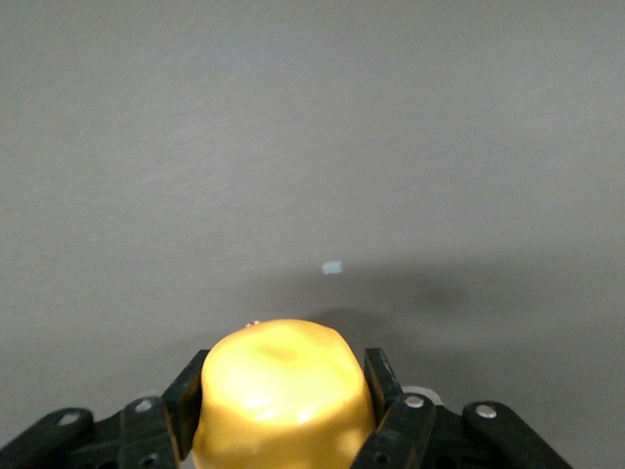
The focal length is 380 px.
Query: Who's closer to the camera, the point at (279, 44) or the potato @ (282, 391)?
Result: the potato @ (282, 391)
Query: Give me the direct distance from the point at (78, 295) to the point at (455, 48). I need it in cm. Roughly is fine.
Result: ~24 centimetres
Query: What's the range from the camera to the point at (328, 104)? I need it in cm. Roughly is fine.
Result: ~20 centimetres
Query: Can you see whether the point at (241, 343) or the point at (78, 295) is farther from the camera?
Result: the point at (78, 295)
Query: How far from the potato @ (282, 391) is the point at (328, 104)? I need it in cm. Roughly is fine.
Result: ~14 centimetres
